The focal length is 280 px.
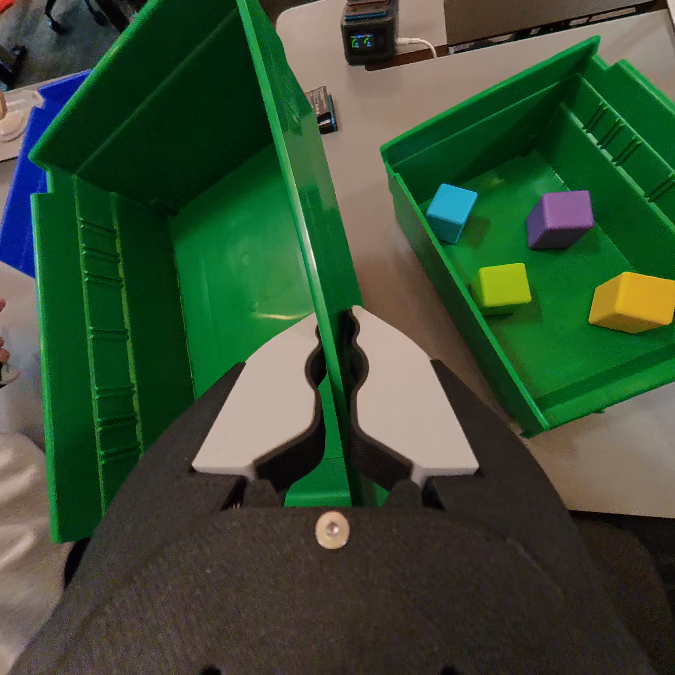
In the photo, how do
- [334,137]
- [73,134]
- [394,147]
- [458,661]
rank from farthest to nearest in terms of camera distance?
[334,137] > [394,147] > [73,134] > [458,661]

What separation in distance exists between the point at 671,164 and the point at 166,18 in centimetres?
38.1

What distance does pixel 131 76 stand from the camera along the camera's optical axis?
0.18 metres

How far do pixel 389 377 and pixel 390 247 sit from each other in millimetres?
301

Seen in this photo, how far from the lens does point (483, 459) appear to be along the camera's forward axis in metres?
0.07

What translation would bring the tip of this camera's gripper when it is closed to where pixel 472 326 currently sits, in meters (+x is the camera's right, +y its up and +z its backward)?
(0.120, 0.000, -0.105)

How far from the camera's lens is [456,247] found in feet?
1.11

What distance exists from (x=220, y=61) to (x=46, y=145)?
14.4 centimetres

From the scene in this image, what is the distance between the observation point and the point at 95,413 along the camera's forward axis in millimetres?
201

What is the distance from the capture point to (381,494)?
13.2 centimetres

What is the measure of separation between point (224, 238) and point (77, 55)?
283.8 cm

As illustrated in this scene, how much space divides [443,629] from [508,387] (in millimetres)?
230

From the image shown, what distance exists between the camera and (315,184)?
0.15m

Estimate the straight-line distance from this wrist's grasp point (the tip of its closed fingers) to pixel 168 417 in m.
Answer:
0.19

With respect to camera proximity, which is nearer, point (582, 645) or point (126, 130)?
point (582, 645)

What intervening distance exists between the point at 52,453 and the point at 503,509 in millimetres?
247

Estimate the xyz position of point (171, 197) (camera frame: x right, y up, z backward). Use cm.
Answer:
(-16.2, 13.7, -27.6)

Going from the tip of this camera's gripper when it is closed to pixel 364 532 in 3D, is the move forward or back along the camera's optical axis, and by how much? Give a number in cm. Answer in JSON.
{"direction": "back", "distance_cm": 9.5}

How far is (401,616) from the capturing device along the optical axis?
41mm

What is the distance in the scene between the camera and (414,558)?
1.83 inches

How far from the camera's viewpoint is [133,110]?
0.657 feet

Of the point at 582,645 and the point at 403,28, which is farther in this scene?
the point at 403,28

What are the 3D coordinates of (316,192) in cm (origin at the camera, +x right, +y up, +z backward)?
(-1.1, 7.5, -14.7)

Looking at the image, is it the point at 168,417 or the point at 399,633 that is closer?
the point at 399,633

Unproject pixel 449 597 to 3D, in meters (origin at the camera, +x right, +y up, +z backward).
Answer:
(0.017, -0.039, -0.043)

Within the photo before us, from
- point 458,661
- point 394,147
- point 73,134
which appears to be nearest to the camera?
point 458,661

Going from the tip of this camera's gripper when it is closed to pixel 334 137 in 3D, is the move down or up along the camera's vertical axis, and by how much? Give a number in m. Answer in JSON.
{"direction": "up", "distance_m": 0.282}
